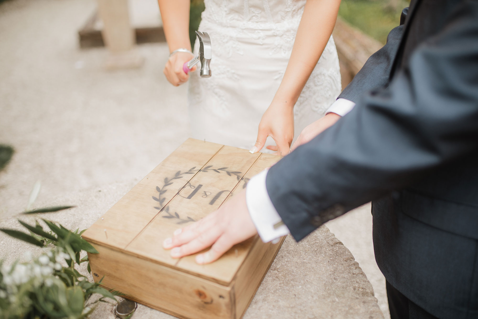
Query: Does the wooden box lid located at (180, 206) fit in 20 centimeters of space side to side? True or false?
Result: false
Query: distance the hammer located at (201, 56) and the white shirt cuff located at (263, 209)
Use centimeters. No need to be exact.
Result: Approximately 47 centimeters.
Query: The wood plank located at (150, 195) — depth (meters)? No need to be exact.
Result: I'd estimate 0.82 meters.
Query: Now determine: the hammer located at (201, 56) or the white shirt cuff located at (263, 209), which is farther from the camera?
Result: The hammer sits farther back.
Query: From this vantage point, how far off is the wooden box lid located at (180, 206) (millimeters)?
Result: The camera is 798 millimeters from the wooden box lid located at (180, 206).
